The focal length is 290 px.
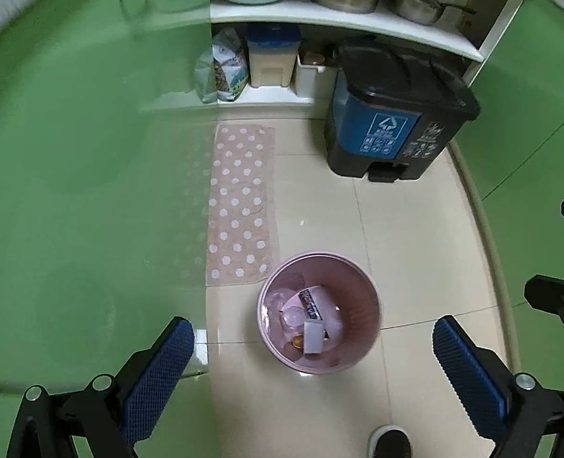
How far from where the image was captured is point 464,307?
761 millimetres

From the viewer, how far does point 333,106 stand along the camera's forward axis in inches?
34.14

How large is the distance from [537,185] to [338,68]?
67.0cm

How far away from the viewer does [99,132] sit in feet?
0.67

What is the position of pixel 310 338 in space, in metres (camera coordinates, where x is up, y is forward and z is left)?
(-0.238, 0.596, -0.059)

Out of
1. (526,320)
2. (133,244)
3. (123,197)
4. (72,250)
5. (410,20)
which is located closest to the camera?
(72,250)

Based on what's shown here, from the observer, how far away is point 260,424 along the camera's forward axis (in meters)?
0.61

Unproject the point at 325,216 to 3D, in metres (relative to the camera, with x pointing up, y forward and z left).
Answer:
(0.037, 0.872, -0.132)

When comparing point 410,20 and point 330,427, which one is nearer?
point 330,427

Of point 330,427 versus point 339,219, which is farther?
point 339,219

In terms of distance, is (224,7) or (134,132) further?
(224,7)

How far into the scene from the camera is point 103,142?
0.21 m

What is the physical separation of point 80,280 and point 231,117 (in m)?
0.96

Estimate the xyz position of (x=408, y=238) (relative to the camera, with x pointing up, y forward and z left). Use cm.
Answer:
(-2.9, 85.5, -39.8)

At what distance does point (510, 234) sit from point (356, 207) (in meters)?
0.53

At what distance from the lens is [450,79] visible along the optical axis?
67.0cm

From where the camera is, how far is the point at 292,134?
101.1cm

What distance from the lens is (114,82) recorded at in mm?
213

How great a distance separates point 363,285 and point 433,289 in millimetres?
430

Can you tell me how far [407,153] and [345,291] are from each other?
0.49 metres

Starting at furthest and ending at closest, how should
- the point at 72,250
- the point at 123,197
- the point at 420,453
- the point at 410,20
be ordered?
the point at 410,20 → the point at 420,453 → the point at 123,197 → the point at 72,250

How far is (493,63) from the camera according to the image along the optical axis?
2.201ft

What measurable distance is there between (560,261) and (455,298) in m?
0.36
